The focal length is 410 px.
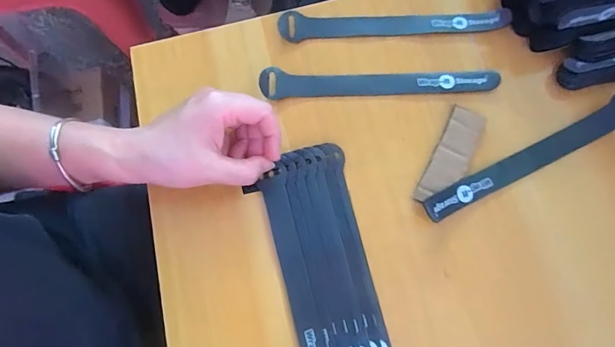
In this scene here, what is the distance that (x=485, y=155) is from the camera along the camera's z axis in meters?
0.333

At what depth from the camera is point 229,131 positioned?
0.342 meters

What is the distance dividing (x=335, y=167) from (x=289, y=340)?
0.451ft

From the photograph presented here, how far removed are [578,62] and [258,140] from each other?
0.890 ft

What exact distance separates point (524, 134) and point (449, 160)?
0.232 ft

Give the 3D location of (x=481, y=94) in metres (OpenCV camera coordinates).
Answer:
(0.148, -0.067, 0.350)

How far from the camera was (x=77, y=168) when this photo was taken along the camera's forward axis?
0.294m

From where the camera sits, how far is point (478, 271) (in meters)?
0.316

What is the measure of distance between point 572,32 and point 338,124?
0.203 m

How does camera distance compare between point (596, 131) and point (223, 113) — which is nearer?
point (223, 113)

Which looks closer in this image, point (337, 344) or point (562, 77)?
point (337, 344)

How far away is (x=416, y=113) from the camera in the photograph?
34.7 centimetres

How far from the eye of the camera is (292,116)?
13.80 inches

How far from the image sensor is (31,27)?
0.979m

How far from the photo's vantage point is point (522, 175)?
1.091ft

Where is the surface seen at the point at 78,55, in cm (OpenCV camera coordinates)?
(-57.8, -29.8, 104.6)

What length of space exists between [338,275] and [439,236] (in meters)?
0.084

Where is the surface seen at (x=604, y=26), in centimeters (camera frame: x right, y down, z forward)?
(25.0, -12.4, 34.8)

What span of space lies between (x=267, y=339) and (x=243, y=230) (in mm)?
85

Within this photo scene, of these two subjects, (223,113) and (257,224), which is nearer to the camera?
(223,113)

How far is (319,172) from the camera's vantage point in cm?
33.1
